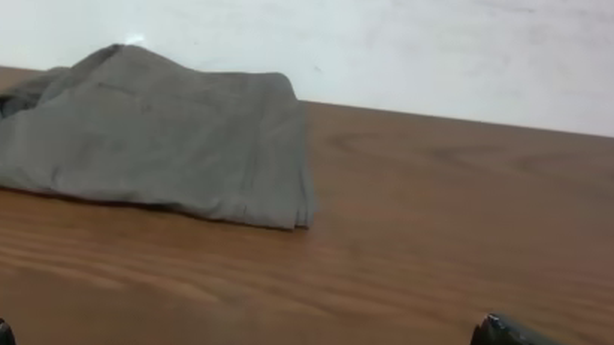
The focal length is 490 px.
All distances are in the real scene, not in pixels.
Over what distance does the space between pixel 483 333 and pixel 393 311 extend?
9.77 inches

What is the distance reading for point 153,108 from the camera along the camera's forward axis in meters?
0.46

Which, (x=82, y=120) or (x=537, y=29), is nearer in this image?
(x=82, y=120)

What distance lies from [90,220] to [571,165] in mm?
500

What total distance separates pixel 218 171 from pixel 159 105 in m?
0.11

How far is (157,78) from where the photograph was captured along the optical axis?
1.663 ft

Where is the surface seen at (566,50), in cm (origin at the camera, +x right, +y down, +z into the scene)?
(29.0, -13.8, 58.5)

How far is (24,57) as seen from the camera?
568 millimetres

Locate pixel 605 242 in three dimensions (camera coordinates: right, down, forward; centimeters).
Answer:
(25.3, 6.0, 44.8)

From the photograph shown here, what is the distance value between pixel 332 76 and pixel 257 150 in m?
0.20

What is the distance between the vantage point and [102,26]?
55.1 centimetres

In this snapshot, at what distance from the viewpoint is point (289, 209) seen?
0.38 meters

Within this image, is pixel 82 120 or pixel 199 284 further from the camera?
pixel 82 120

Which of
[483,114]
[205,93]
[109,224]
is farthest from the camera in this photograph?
[483,114]

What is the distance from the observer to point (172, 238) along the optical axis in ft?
1.19

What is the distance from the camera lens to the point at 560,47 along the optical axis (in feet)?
1.91

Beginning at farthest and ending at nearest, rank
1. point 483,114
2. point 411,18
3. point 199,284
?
1. point 483,114
2. point 411,18
3. point 199,284

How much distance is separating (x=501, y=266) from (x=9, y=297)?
1.166 ft

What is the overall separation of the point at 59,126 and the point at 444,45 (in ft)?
1.39

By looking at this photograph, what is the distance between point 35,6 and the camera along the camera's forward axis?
0.54 meters

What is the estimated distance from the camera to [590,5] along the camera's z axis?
559 millimetres

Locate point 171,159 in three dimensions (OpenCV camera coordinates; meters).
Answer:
(-0.116, -0.011, 0.400)

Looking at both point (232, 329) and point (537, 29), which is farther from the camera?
point (537, 29)
